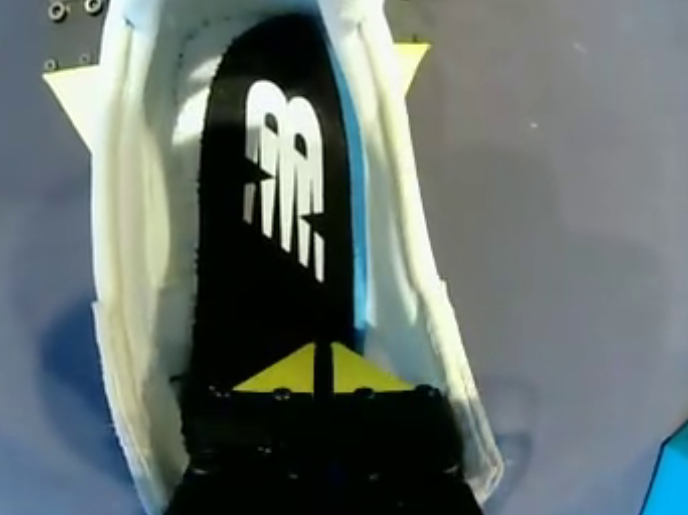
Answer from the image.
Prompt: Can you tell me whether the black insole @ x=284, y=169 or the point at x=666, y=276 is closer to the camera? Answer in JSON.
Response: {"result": "black insole @ x=284, y=169"}

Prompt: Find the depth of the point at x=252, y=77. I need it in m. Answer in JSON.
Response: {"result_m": 0.118}

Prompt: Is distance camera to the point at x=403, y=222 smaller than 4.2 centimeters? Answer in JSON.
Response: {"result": false}

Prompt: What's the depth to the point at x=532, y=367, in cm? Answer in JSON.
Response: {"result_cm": 21.1}

